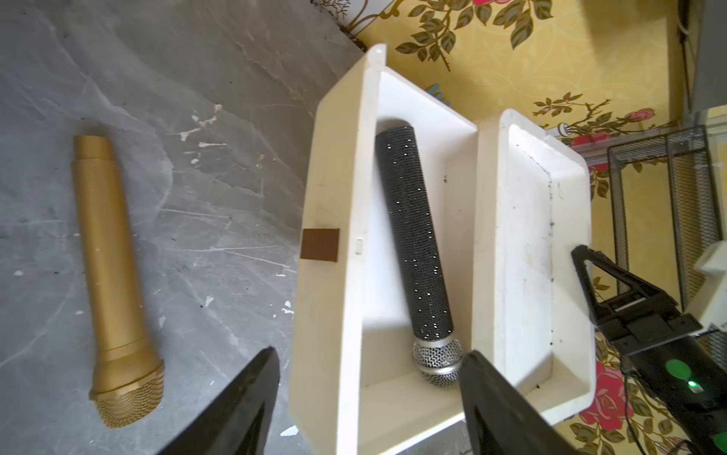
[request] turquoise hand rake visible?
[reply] no
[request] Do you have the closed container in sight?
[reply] no
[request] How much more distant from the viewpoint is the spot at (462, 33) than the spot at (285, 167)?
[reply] It's 8.1 cm farther away.
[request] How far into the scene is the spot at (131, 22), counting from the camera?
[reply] Maybe 25.8 cm.
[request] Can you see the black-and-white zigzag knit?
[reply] no
